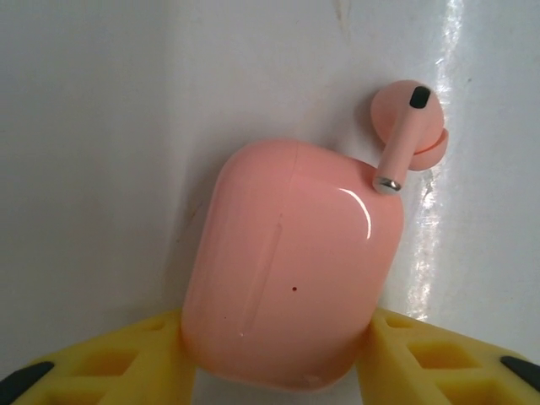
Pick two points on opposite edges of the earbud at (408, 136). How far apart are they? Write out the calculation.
Actual size ≈ 1.6 cm
Edge pixels: (380, 137), (447, 135)
Apparent size = √((447 - 380)² + (137 - 135)²) = 67 px
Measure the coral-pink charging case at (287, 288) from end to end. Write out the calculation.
Actual size ≈ 5.2 cm
Edge pixels: (262, 384), (324, 149)
Apparent size = √((324 - 262)² + (384 - 149)²) = 243 px
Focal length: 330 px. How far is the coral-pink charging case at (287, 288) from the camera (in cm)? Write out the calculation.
Distance from the camera = focal length × actual size / apparent size = 330 × 5.2 / 243 = 7.1 cm
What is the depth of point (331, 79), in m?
0.083
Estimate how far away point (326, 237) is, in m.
0.067
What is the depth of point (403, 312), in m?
0.095
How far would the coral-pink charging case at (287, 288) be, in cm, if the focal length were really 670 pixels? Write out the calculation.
Distance from the camera = focal length × actual size / apparent size = 670 × 5.2 / 243 = 14.3 cm
